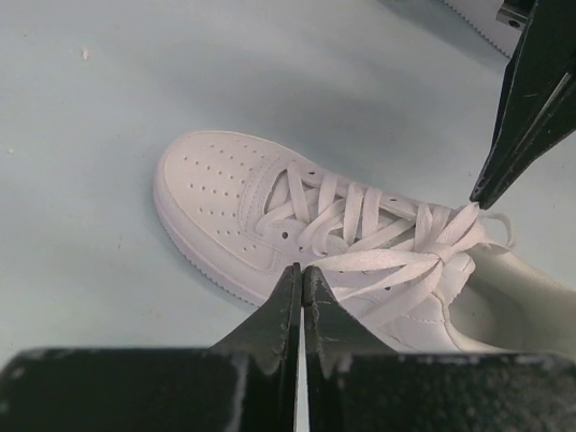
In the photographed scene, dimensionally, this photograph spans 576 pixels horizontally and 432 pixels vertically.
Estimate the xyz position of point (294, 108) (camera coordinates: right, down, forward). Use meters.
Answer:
(0.006, -0.086, 0.337)

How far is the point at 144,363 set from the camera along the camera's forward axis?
3.4 centimetres

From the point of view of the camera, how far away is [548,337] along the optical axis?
0.235m

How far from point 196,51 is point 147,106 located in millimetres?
61

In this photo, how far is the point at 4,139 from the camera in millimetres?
307

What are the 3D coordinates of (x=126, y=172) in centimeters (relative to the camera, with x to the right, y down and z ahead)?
(-11.7, -3.1, 31.1)

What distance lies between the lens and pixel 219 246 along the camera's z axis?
0.856ft

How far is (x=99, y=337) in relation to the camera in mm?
283

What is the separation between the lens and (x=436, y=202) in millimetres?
331

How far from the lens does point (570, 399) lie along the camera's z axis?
0.031 metres

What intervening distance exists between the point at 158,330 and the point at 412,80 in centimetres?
28.2

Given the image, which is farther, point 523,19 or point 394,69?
point 394,69

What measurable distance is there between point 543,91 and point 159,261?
9.80 inches

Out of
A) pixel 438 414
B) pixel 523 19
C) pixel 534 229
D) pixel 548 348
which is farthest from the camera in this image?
pixel 534 229

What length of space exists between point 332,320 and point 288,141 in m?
0.248

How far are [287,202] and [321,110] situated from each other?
4.99 inches

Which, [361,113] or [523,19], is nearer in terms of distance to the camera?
[523,19]

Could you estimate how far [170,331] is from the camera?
0.946ft

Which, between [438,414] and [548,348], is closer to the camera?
[438,414]

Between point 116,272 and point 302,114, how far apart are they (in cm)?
18.2

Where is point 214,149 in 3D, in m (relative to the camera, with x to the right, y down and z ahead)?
(-0.046, -0.041, 0.266)

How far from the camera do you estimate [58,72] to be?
323 millimetres

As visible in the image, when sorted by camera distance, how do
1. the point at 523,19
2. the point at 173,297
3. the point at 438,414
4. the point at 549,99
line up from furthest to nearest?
the point at 173,297, the point at 523,19, the point at 549,99, the point at 438,414
